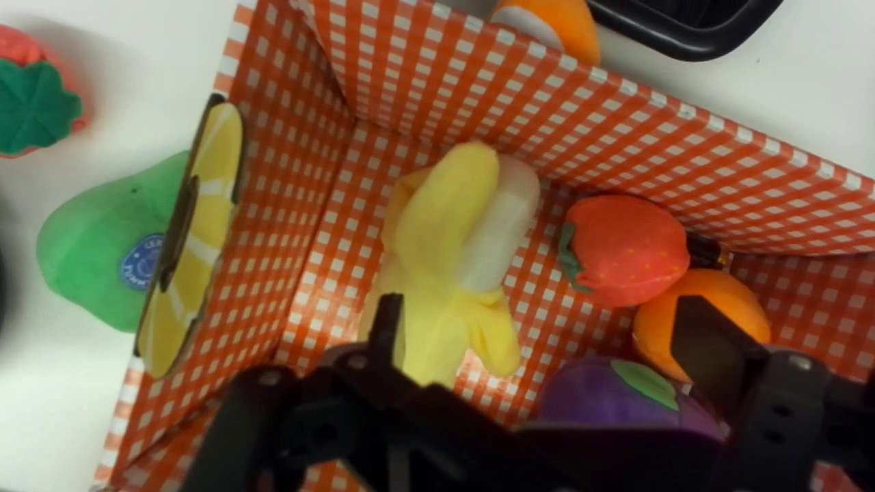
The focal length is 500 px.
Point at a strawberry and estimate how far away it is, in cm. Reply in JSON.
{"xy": [629, 249], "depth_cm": 20.8}
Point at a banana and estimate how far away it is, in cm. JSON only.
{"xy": [438, 253], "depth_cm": 18.6}
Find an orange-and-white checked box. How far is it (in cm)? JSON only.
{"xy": [287, 171], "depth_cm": 19.7}
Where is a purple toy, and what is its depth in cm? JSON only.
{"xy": [608, 393], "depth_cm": 21.1}
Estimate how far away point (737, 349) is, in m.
0.125
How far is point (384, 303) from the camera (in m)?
0.146
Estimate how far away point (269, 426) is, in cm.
9.4
